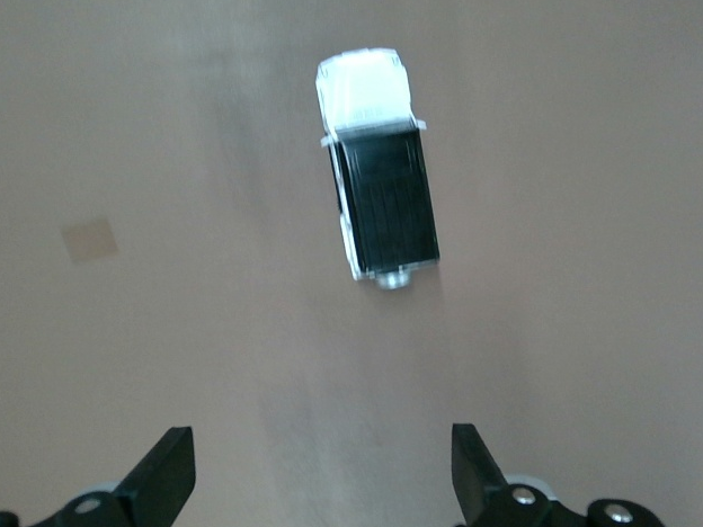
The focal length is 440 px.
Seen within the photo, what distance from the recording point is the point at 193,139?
0.863ft

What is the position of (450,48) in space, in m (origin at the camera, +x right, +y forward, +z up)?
(0.060, 0.266, 0.131)

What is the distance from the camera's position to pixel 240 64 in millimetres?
260

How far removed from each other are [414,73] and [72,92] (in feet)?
0.666

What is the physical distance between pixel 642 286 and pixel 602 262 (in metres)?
0.033

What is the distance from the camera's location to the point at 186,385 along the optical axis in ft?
0.911

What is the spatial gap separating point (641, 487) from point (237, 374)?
290 millimetres

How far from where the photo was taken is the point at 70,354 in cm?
27.2

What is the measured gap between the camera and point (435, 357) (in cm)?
28.4

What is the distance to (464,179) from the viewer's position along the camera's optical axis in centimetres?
27.4

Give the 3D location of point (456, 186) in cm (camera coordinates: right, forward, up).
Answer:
(6.6, 27.4, 4.8)

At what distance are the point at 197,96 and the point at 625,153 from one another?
270 mm

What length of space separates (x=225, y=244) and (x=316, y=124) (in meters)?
0.092

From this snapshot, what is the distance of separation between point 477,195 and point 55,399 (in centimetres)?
29.7

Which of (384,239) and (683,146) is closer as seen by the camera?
(384,239)

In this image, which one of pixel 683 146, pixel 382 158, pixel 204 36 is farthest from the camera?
pixel 683 146

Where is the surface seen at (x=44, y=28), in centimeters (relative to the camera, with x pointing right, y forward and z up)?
(-17.7, 25.3, 13.6)

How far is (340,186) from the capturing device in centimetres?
23.3

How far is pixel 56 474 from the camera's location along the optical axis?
279 millimetres

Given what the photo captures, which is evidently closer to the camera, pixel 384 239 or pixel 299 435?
pixel 384 239

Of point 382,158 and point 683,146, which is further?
point 683,146

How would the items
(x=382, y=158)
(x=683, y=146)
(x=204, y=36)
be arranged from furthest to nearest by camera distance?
(x=683, y=146) → (x=204, y=36) → (x=382, y=158)

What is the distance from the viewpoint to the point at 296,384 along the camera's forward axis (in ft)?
0.923
